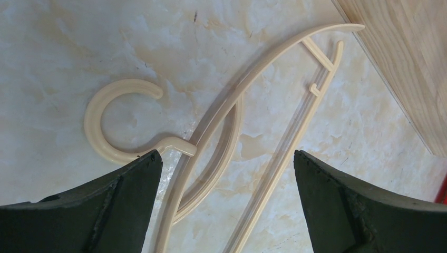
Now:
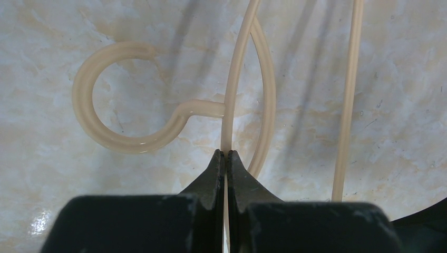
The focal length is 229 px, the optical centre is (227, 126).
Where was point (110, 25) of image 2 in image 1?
[152, 52]
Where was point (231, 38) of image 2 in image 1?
[261, 82]
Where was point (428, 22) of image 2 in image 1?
[377, 86]
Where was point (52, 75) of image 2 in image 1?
[65, 103]
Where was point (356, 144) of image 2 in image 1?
hidden
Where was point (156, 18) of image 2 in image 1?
[200, 53]
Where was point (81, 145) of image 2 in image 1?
hidden
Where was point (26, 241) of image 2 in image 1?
out of view
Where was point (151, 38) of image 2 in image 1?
[192, 72]
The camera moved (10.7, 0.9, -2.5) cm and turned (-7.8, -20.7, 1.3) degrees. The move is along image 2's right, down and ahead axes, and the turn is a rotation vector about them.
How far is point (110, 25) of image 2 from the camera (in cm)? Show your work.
Match in image 1: (152, 52)
Lens distortion: small
Corrected for the turn = (152, 52) rotated by (7.8, 20.7, -1.3) degrees = (234, 21)
Disparity in x = 234 - 110 = 124 px
Pixels from centre = 234 - 227 = 7 px
Depth = (focal length * move right - pixels from centre * move ahead) / disparity = (229 * 10.7 - 7 * (-2.5)) / 124 = (2450.3 - (-17.5)) / 124 = 2467.8 / 124 = 19.9 cm
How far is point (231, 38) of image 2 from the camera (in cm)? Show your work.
Match in image 1: (261, 82)
Lens distortion: small
Corrected for the turn = (261, 82) rotated by (7.8, 20.7, -1.3) degrees = (357, 38)
Disparity in x = 357 - 231 = 126 px
Pixels from centre = 357 - 227 = 130 px
Depth = (focal length * move right - pixels from centre * move ahead) / disparity = (229 * 10.7 - 130 * (-2.5)) / 126 = (2450.3 - (-325)) / 126 = 2775.3 / 126 = 22.0 cm
